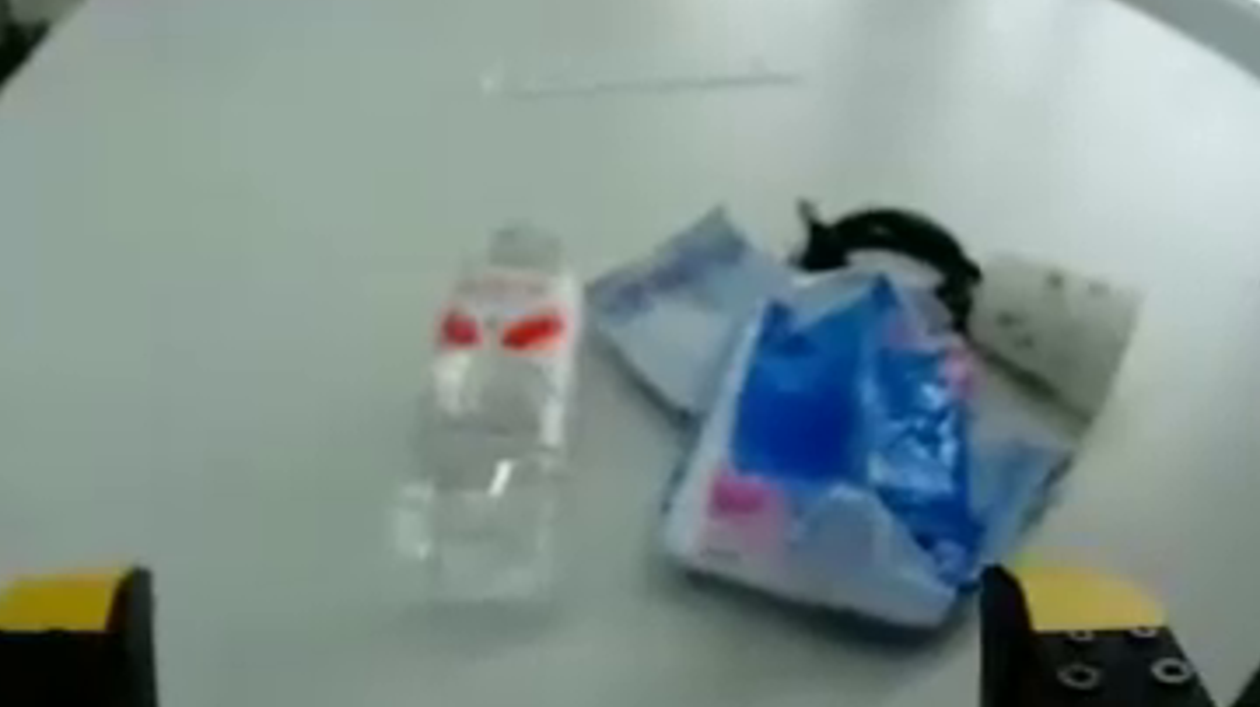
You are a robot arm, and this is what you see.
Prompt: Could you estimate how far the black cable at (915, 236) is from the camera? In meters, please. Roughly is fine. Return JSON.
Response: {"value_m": 0.40}

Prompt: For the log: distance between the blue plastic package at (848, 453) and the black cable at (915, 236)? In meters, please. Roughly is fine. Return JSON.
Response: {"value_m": 0.22}

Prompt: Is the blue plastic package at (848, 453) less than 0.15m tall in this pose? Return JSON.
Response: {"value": true}

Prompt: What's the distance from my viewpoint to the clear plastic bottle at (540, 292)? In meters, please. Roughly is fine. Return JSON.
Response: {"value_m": 0.27}

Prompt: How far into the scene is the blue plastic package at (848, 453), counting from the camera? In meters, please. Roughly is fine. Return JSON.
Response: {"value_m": 0.22}

